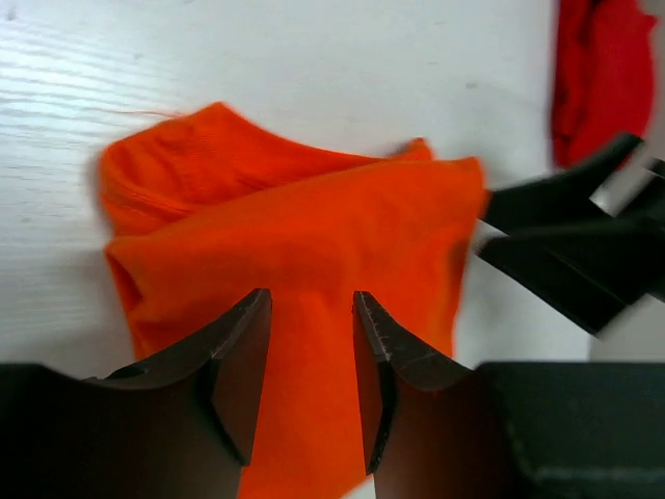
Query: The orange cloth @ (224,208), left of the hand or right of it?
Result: Left
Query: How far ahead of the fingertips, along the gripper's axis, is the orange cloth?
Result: Roughly 0.048 metres
